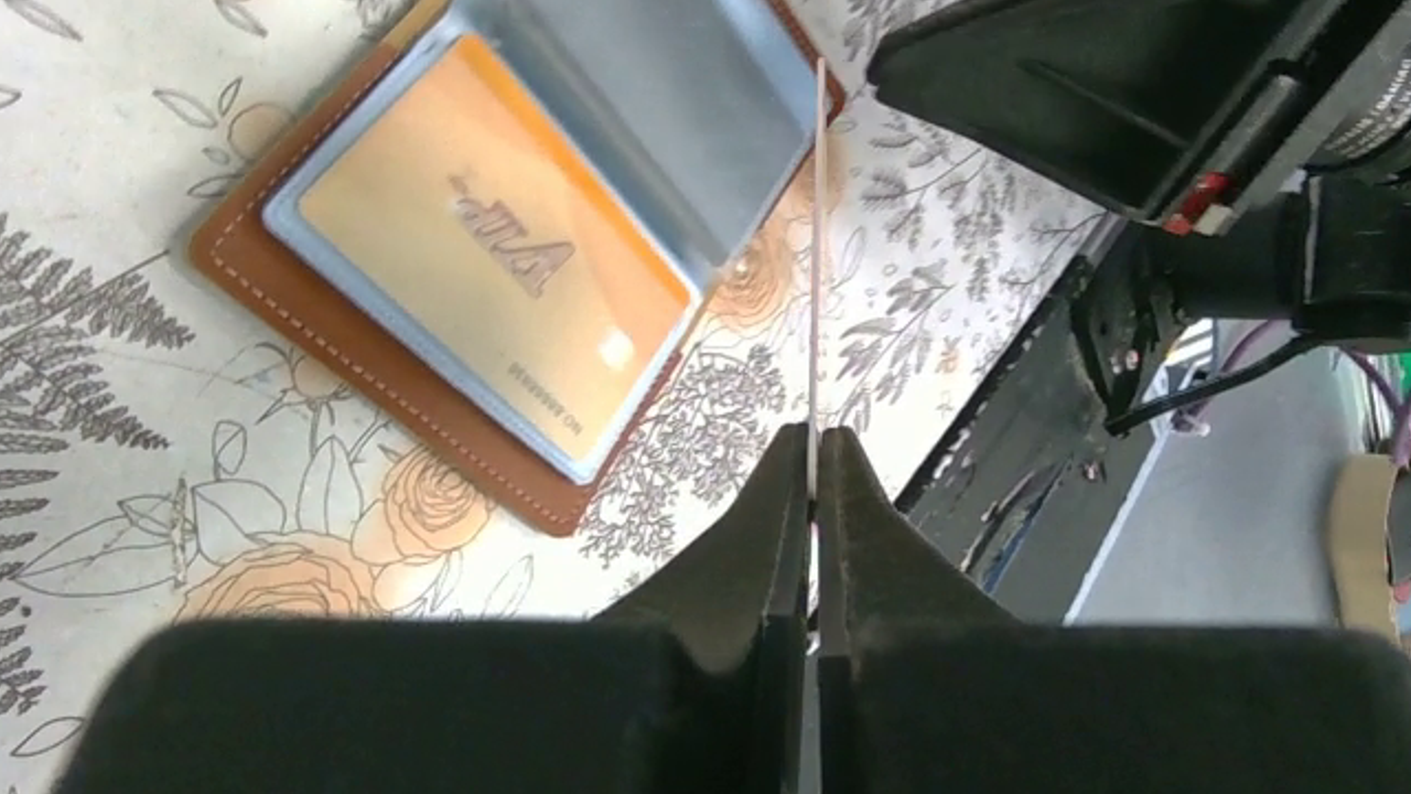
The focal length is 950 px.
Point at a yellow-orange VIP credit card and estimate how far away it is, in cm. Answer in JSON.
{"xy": [492, 254], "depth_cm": 20.4}
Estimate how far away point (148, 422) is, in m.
0.166
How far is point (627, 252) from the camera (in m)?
0.231
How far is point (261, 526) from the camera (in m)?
0.180
